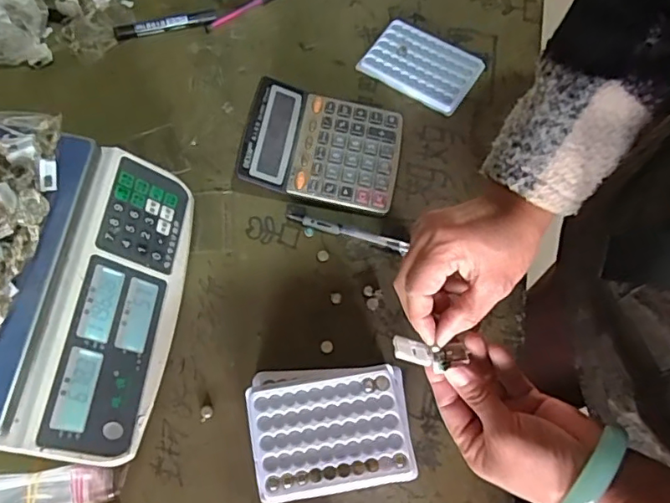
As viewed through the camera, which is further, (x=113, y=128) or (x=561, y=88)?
(x=113, y=128)

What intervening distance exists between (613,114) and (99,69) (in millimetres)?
558

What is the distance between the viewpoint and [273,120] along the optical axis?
0.584 metres

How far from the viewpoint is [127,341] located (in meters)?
0.457

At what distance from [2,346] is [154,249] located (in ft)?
0.509

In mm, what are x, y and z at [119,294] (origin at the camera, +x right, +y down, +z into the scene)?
(-195, 38, 462)

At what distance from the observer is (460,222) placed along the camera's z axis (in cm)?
37.7

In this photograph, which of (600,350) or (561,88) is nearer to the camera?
(561,88)

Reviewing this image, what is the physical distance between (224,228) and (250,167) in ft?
0.230

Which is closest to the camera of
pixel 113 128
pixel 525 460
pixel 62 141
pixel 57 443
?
pixel 525 460

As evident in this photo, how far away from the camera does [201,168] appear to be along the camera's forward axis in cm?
58.4

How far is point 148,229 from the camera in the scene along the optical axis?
1.623 feet

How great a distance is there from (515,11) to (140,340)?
0.606 m

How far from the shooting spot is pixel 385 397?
1.516 feet

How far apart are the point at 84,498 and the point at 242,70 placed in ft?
1.606

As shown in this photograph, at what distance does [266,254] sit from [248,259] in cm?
2.0

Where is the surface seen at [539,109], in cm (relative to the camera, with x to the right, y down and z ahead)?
(13.9, -9.8, 38.7)

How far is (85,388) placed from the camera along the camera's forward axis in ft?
1.387

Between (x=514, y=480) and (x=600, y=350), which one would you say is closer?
(x=514, y=480)

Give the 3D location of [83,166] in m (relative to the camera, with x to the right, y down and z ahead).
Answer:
(-0.227, -0.075, 0.459)

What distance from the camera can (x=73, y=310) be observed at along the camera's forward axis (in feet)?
1.403

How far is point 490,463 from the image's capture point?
1.257 feet

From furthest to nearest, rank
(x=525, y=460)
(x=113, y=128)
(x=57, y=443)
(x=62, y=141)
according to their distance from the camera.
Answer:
1. (x=113, y=128)
2. (x=62, y=141)
3. (x=57, y=443)
4. (x=525, y=460)
